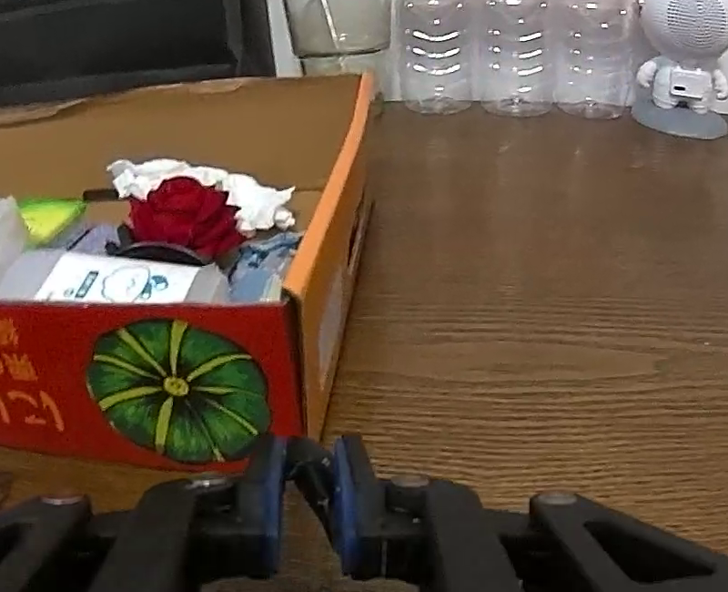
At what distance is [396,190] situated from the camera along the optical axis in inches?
16.16

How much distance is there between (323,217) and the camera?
0.701 ft

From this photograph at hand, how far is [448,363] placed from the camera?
10.49 inches

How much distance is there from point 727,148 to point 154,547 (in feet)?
1.683

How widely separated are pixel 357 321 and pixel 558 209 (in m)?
0.153

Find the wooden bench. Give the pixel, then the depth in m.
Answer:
[622, 326], 0.281 m

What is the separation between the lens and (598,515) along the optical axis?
86mm

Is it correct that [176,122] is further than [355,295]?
Yes

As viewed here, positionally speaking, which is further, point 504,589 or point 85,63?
point 85,63

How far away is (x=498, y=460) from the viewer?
221mm

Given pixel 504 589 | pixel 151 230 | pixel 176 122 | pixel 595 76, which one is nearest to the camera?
pixel 504 589

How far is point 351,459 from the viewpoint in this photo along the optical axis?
11.8 centimetres

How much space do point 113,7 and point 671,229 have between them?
0.413 meters

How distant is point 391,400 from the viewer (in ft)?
0.822

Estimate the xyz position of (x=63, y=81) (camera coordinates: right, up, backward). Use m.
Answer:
(-0.239, 0.173, -0.489)

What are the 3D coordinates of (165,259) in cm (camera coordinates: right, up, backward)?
(-8.8, 1.6, -29.2)

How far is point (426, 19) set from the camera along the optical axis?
0.494m

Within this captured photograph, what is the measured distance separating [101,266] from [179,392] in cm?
7.2
